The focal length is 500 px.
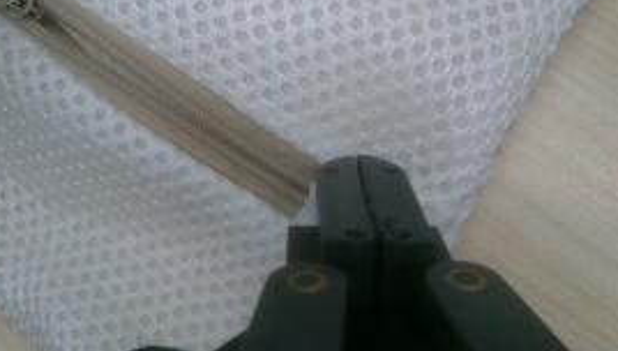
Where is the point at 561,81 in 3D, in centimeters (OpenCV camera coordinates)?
(5.5, -2.0, 10.9)

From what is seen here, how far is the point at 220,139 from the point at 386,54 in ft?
0.135

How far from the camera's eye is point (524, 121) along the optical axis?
0.360ft

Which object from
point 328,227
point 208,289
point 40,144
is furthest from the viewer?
point 40,144

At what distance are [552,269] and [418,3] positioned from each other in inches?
2.54

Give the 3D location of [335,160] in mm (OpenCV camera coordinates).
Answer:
(5, -3, 95)

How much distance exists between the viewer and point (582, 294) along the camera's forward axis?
0.345 ft

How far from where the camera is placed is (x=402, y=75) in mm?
110

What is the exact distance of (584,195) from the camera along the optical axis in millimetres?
106

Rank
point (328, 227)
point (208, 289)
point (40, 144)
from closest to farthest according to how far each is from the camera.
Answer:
point (328, 227)
point (208, 289)
point (40, 144)

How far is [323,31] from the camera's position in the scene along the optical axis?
0.112m

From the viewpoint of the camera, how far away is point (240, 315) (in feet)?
0.311

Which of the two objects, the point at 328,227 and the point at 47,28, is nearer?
the point at 328,227

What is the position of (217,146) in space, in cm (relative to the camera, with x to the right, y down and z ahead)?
(-2.0, -0.6, 11.2)

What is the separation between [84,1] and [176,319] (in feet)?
0.265

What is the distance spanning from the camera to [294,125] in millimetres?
101

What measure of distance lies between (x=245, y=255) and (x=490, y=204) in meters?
0.054

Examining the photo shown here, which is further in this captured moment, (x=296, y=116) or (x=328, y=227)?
(x=296, y=116)

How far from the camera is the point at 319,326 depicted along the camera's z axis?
0.189 feet

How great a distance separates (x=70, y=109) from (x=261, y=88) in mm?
45

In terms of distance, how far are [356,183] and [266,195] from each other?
0.021 metres

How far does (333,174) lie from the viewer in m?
0.090

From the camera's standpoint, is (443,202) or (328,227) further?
(443,202)
